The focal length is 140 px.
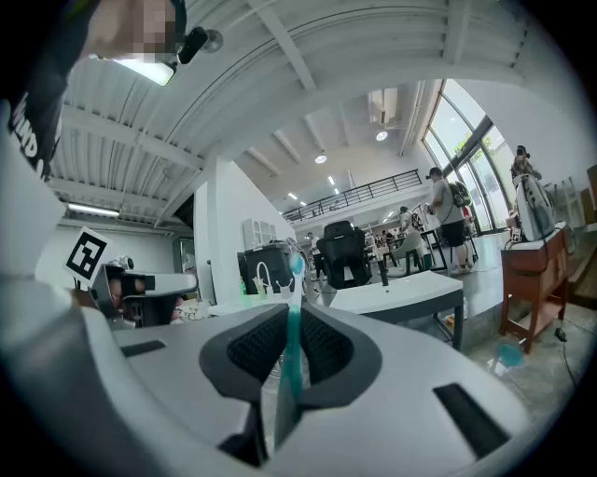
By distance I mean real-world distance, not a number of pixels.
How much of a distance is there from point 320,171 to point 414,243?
241.84 inches

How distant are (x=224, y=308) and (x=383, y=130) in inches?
290.63

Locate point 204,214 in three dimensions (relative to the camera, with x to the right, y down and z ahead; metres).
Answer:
(-1.675, -0.373, 2.224)

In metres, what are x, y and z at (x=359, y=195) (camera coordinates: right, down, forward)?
(2.727, -1.813, 5.872)

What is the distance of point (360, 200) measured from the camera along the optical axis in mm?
5854

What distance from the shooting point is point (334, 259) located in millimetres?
1542

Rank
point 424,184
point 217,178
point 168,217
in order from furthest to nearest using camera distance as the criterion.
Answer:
1. point 424,184
2. point 168,217
3. point 217,178

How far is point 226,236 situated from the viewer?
1.50 meters

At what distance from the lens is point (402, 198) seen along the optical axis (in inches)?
199.16

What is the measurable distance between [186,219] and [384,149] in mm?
7922

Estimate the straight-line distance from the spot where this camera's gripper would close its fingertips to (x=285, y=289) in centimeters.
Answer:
111.0

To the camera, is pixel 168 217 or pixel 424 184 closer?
pixel 168 217

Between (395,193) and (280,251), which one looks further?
(395,193)

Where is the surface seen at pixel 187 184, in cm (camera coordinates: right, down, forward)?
(-186.9, -85.1, 191.6)

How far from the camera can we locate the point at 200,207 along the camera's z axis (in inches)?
85.34

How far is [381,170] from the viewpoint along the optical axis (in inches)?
216.00

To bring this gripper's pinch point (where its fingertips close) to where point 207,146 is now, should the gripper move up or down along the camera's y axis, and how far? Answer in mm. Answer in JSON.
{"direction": "up", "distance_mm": 1337}

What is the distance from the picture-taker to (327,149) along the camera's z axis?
19.722ft

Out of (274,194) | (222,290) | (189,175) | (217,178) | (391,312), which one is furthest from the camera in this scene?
(274,194)

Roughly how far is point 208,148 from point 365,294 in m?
2.54

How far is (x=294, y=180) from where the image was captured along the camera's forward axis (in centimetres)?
696.2

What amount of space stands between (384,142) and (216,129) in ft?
22.58

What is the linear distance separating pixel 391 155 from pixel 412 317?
7.24 m

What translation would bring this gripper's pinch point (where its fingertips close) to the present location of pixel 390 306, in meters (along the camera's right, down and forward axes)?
(0.437, 0.282, 0.442)

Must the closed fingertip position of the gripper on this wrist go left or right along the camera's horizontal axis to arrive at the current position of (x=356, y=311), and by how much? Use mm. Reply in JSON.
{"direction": "right", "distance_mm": 296}

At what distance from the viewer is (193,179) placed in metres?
1.86

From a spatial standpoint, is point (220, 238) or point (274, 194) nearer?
point (220, 238)
